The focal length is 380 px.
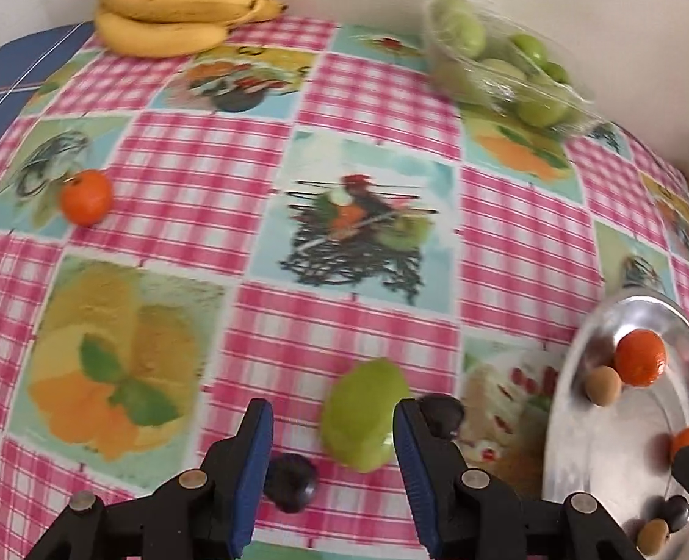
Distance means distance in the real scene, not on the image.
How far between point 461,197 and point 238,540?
0.780ft

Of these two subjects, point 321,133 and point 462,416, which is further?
point 321,133

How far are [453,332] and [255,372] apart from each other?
0.109 meters

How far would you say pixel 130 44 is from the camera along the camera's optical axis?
266 mm

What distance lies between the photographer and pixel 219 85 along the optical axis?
267mm

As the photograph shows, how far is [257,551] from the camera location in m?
0.138

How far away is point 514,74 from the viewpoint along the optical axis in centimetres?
28.1

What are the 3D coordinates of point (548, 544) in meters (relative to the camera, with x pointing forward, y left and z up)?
(0.058, -0.046, -0.056)

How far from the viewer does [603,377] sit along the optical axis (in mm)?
184

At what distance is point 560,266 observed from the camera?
0.773 ft

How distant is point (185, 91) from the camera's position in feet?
0.851

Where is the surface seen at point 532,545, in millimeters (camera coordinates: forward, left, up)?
(59, -42, -57)

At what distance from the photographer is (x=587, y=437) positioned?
0.184 metres

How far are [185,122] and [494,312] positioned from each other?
0.250 m

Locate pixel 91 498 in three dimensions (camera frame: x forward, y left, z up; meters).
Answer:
(0.056, 0.054, -0.045)

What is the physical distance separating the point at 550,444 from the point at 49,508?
26.1 centimetres

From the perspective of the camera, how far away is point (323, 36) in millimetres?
326

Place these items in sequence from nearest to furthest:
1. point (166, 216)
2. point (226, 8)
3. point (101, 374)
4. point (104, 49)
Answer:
1. point (101, 374)
2. point (166, 216)
3. point (226, 8)
4. point (104, 49)

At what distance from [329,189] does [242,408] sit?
141 mm

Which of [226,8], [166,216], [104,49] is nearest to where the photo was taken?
[166,216]

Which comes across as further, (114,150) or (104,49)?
(104,49)

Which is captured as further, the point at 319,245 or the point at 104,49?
the point at 104,49

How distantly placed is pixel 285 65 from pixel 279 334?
0.802ft
